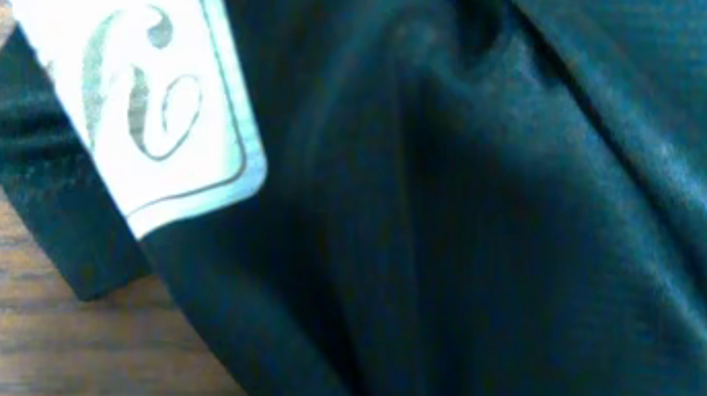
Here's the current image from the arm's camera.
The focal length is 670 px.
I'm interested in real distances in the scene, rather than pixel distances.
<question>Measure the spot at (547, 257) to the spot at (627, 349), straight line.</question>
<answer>0.8 inches</answer>
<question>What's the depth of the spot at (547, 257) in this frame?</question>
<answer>4.1 inches</answer>
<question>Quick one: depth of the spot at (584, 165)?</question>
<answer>4.2 inches</answer>
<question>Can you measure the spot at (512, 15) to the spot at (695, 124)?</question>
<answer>1.4 inches</answer>
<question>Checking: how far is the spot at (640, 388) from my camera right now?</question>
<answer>4.0 inches</answer>
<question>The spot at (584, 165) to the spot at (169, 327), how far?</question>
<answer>2.7 inches</answer>
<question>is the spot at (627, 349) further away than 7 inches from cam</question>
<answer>No</answer>
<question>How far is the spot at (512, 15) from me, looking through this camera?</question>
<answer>4.4 inches</answer>
